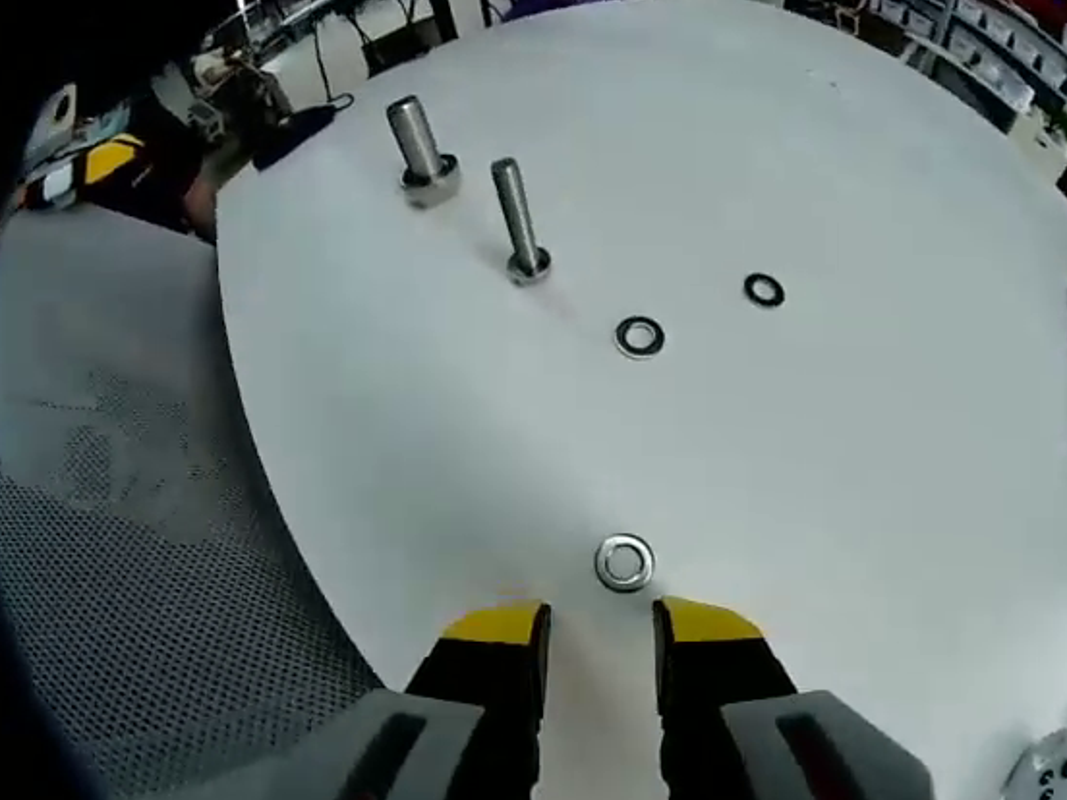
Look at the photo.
Prompt: Using the usual image convention with the origin at the top-left corner, which has a smaller row index: the silver washer at pixel (623, 563) or the thicker stud at pixel (412, 149)?
Response: the thicker stud

Prompt: If the silver washer at pixel (623, 563) is nudged a bit to the left in the camera view, does the horizontal gap between it and the thicker stud at pixel (412, 149) shrink?
Response: yes

Prompt: If this photo were printed on thin paper and held up to a light, would the thicker stud at pixel (412, 149) look to the left or right of the silver washer at pixel (623, 563) when seen from the back?
Response: right

